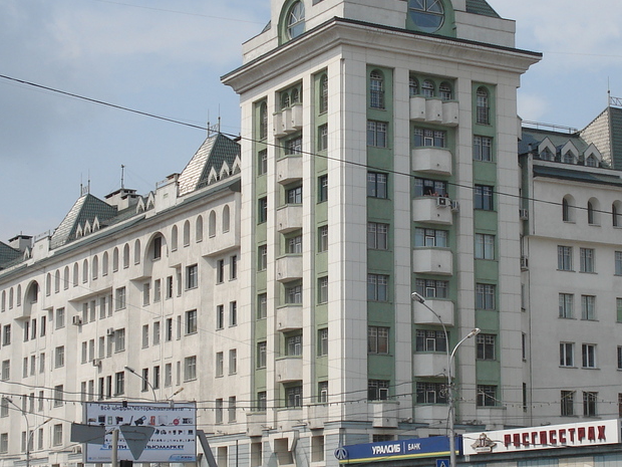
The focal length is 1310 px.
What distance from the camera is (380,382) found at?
2480 inches

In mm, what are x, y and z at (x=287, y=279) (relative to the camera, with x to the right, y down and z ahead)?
(-1187, 2339, 66594)

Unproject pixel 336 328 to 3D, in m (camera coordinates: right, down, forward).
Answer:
(1.22, 4.55, 62.64)

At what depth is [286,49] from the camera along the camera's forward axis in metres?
67.6

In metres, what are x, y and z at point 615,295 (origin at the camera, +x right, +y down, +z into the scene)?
(17.00, 3.47, 72.59)

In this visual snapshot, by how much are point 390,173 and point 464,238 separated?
5.18 metres

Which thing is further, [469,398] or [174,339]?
[174,339]

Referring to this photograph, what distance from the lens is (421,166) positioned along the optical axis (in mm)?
65290

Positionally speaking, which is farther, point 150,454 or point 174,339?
point 174,339

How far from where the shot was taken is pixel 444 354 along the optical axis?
210 ft

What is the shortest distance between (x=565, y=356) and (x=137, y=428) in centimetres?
4183

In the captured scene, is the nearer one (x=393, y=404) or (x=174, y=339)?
(x=393, y=404)

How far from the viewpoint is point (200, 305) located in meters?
76.4

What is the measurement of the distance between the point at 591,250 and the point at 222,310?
68.8 feet

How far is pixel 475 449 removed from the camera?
5484 cm

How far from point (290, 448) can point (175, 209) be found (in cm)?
2034

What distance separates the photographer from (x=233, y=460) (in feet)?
230

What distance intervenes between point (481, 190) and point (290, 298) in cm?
1128

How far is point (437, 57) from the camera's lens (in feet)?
220

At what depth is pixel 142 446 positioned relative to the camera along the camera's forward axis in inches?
1274

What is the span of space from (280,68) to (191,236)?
13.8 metres
